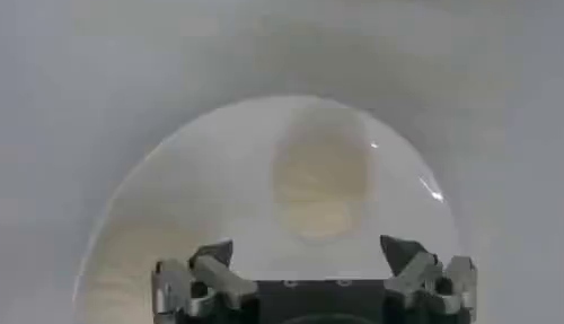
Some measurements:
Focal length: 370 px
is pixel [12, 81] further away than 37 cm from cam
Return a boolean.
false
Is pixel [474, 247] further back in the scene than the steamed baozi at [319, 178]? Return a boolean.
true
